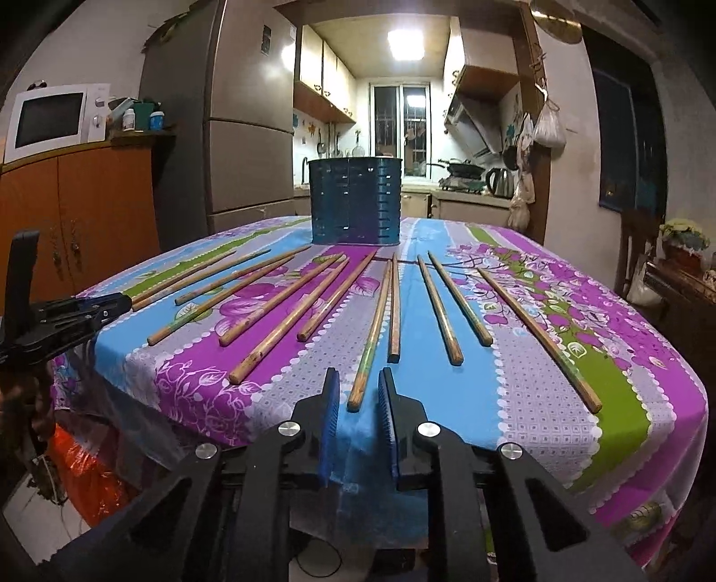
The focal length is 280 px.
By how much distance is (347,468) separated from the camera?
105 millimetres

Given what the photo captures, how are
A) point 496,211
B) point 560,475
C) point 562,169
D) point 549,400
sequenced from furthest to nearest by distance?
point 496,211
point 562,169
point 549,400
point 560,475

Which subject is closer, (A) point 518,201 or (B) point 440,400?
(B) point 440,400

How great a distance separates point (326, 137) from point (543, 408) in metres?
3.601

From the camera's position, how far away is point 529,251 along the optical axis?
1.402ft

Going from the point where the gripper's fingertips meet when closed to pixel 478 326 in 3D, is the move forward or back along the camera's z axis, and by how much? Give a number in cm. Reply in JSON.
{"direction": "forward", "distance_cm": 4.8}

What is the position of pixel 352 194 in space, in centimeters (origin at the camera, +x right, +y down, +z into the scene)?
(-0.6, -16.8, 39.7)

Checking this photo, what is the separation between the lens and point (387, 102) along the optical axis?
285.4cm

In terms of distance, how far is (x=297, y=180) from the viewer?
8.127ft

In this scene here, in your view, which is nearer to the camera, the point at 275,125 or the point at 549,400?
the point at 549,400

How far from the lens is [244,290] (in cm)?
26.1

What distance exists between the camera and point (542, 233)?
3.809 ft

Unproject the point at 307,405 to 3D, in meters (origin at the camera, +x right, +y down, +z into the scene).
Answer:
(-0.017, 0.035, 0.092)

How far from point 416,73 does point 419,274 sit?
358.4 cm

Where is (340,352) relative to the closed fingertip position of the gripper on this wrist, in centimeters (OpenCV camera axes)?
(-1.0, -0.9, 3.3)

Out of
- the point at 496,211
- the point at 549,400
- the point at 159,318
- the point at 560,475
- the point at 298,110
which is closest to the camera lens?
the point at 560,475

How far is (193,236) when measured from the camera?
2.908 feet

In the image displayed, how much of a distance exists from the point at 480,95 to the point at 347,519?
8.056ft

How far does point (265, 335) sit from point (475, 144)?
264.6 centimetres

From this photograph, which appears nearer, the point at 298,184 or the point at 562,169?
the point at 562,169

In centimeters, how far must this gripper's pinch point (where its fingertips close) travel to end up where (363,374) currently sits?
1.1

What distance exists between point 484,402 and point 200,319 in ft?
0.694

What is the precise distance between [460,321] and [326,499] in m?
0.150

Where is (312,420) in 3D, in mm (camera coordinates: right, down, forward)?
(-14, 37, 83)

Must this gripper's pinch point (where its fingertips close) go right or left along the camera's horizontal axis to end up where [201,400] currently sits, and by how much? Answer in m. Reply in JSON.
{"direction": "left", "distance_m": 0.084}

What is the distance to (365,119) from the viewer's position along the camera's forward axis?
2945mm

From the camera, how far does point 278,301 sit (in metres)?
0.225
